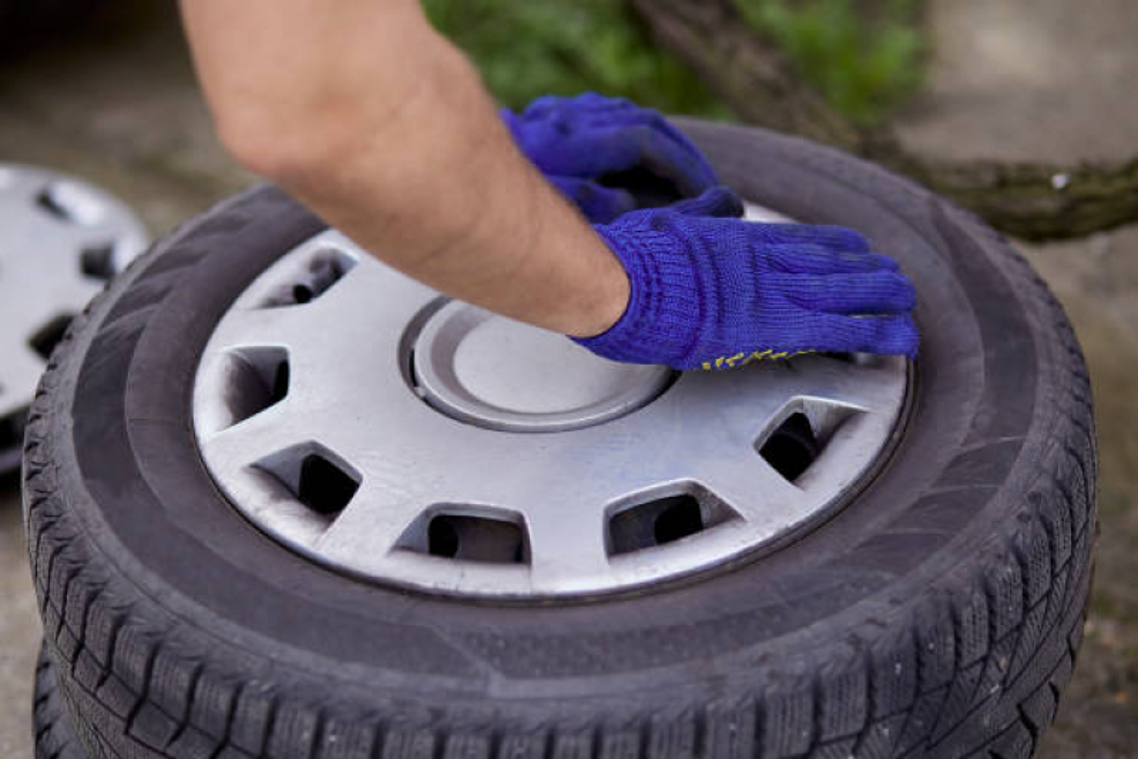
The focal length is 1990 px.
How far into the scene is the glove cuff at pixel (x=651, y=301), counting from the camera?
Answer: 110.2 cm
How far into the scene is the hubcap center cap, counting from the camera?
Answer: 121.1 cm
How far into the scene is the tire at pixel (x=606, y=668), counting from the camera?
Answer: 99.4 cm
